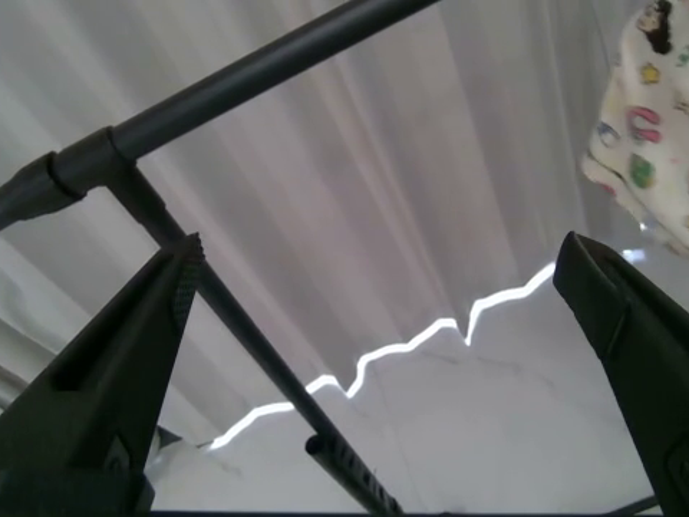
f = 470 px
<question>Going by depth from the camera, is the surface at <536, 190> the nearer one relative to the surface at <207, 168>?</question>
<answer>No.</answer>
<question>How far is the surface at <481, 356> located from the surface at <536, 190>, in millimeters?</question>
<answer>509</answer>
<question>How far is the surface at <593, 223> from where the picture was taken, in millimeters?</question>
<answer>1366</answer>
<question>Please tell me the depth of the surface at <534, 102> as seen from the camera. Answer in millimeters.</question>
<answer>1154</answer>
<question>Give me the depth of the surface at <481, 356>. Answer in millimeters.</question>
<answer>1392</answer>
